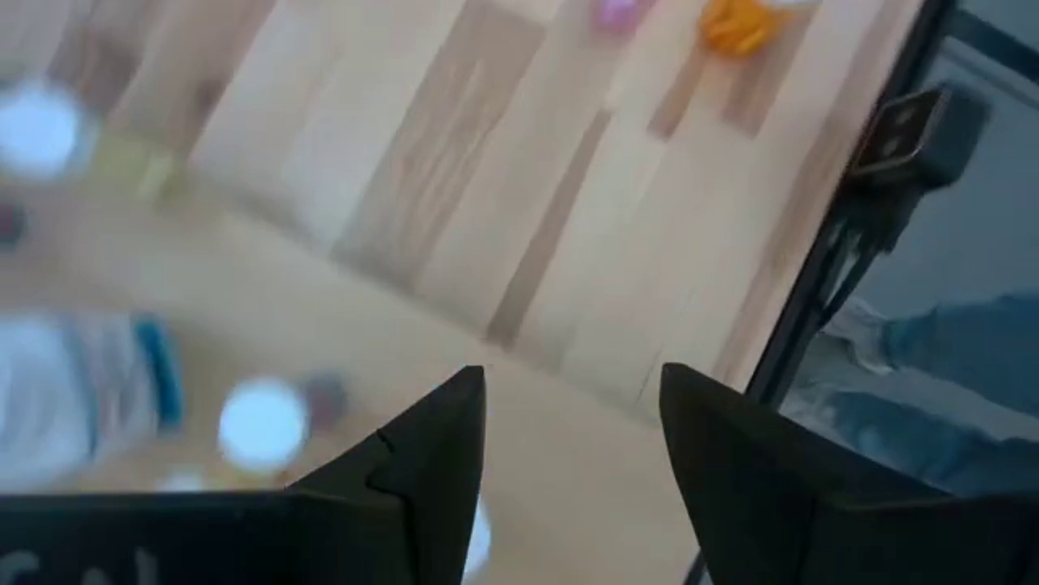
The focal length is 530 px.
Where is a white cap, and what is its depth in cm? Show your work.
Position in the image: (265, 424)
Edges: (263, 379), (263, 473)
Size in the image = 473 - 379 = 94 px
True size: about 2.9 cm
Depth = focal length * true size / size in the image = 530 * 2.9 / 94 = 16.4 cm
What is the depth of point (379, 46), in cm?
27.9
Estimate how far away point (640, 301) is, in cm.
28.5
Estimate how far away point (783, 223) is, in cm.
29.3
